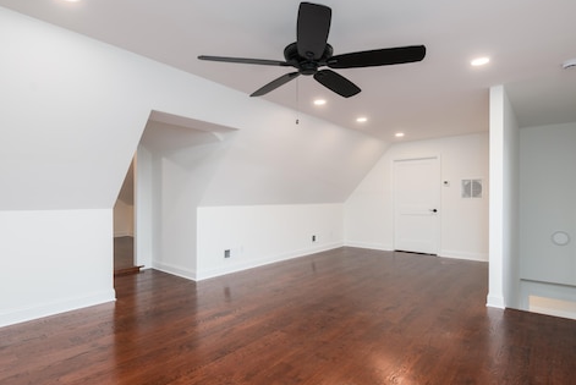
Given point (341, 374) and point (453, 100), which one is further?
point (453, 100)

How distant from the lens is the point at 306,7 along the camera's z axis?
5.58 ft

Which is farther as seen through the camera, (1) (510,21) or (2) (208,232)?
(2) (208,232)

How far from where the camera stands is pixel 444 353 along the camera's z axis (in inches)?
98.4

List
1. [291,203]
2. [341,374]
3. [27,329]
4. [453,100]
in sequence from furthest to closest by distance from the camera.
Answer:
[291,203] > [453,100] > [27,329] > [341,374]

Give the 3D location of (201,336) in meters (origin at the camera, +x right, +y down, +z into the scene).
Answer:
(-0.73, 1.22, 2.78)

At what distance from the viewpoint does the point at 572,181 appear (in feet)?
18.1

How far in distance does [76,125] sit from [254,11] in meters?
1.88

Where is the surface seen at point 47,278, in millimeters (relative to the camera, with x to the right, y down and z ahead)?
(-2364, 842, 3224)

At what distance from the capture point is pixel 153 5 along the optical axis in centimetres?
219

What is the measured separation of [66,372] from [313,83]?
3230 mm

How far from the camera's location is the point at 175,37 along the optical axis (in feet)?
8.55

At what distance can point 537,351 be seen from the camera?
101 inches

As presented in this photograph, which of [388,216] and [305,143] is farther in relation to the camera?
[388,216]

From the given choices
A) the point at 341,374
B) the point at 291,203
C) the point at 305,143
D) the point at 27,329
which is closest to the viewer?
the point at 341,374

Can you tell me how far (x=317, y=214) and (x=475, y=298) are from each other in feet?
11.6

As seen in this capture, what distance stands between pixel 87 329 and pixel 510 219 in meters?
4.96

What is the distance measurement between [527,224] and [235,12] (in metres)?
6.16

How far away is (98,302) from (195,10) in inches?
122

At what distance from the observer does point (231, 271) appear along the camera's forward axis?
5.00 m

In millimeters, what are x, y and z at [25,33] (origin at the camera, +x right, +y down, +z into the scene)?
(-1870, -1128, 2356)

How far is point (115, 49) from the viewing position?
2.81m

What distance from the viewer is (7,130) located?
261 cm
